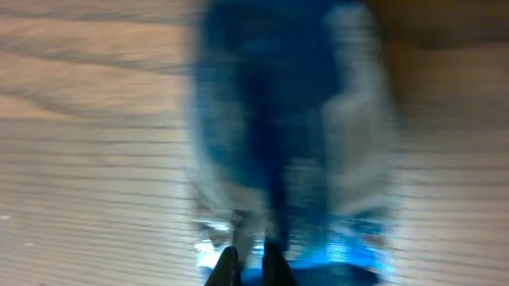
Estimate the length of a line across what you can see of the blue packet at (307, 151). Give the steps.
Actual span ~ 6.1 cm
Edge pixels: (192, 154), (387, 149)
Span in the image = sqrt((387 - 192)**2 + (154 - 149)**2) = 195 px
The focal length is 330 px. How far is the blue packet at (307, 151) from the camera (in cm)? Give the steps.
Depth = focal length * actual span / span in the image = 330 * 6.1 / 195 = 10.3 cm
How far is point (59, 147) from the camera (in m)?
0.135
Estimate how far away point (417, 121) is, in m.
0.093
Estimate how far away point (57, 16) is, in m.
0.110
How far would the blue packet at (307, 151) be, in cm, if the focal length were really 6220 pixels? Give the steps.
Depth = focal length * actual span / span in the image = 6220 * 6.1 / 195 = 194.6 cm
